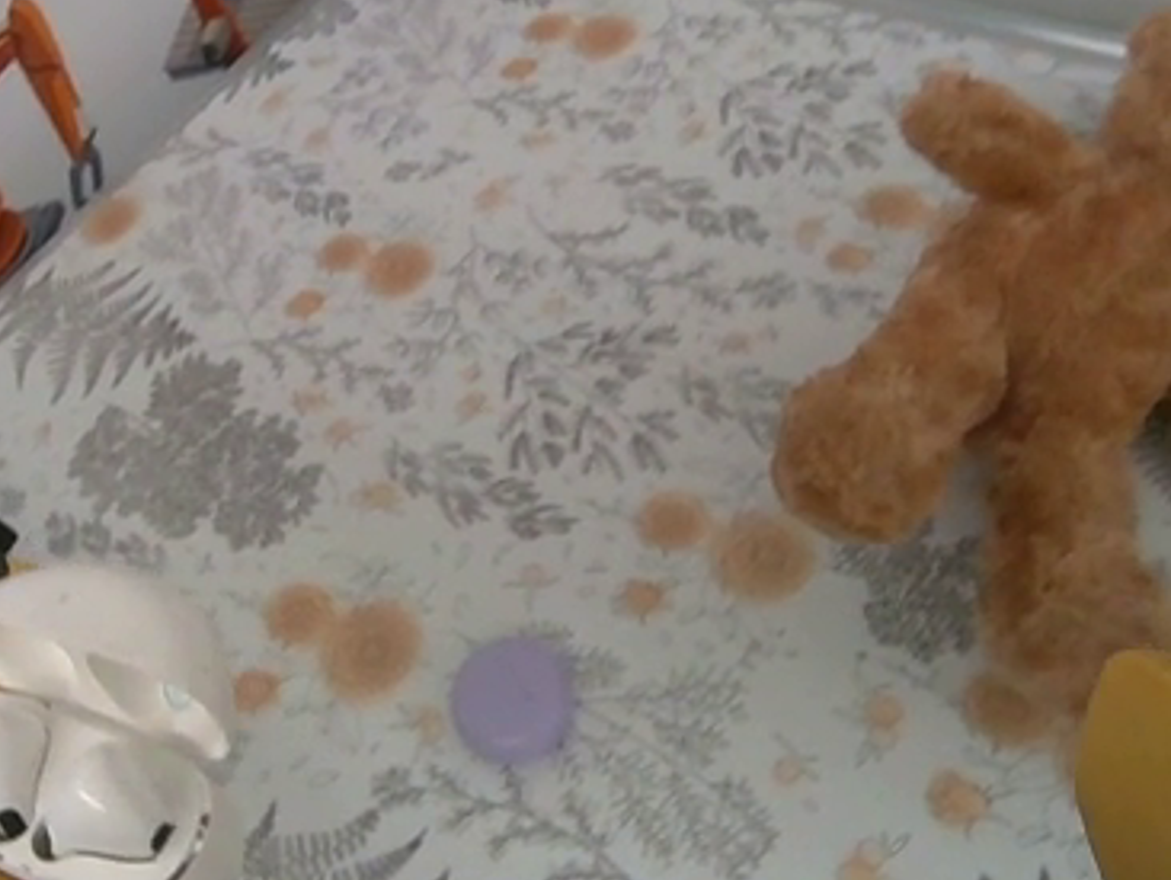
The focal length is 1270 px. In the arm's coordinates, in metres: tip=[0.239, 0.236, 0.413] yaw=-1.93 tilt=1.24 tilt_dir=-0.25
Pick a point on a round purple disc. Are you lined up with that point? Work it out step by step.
Round purple disc: pixel (510, 696)
Where the gripper would land if lowered straight down: below the picture
Error right in the picture ~ -0.093 m
Error up in the picture ~ 0.181 m
Picture right, in the arm's axes = (cos(yaw), sin(yaw)) = (cos(-1.93), sin(-1.93)) = (-0.352, -0.936)
Picture up, in the arm's axes = (-sin(yaw), cos(yaw)) = (0.936, -0.352)
Move = error right * picture right + error up * picture up = -0.093 * (-0.352, -0.936) + 0.181 * (0.936, -0.352) = (0.202, 0.023) m
New position = tip + move = (0.239, 0.236) + (0.202, 0.023) = (0.441, 0.259) m
Length of the move = sqrt(0.202**2 + 0.023**2) = 0.203 m
Lined up (within 0.02 m)? 0.203 >= 0.02, so no
